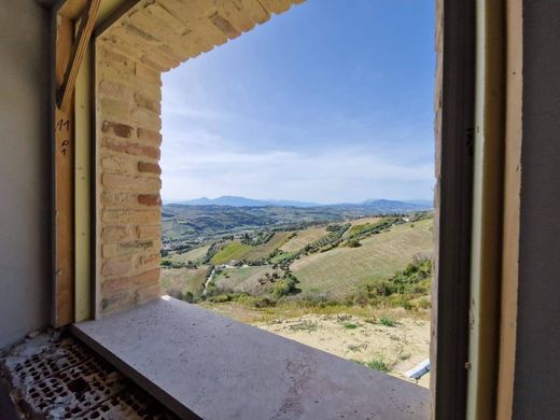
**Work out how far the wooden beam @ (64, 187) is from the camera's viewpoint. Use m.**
About 1.146m

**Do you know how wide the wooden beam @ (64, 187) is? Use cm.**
About 6.5cm

